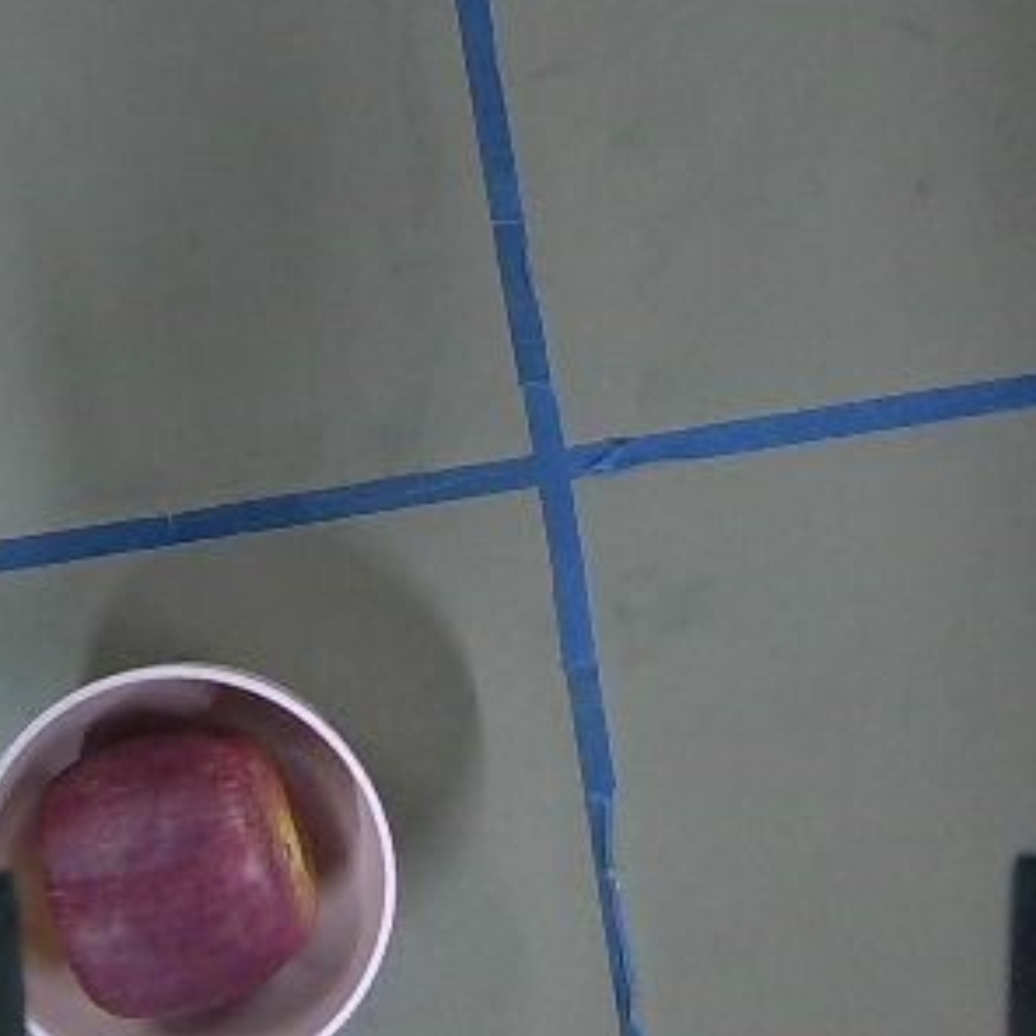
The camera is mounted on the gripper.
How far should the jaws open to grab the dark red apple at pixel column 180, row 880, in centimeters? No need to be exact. about 7 centimetres
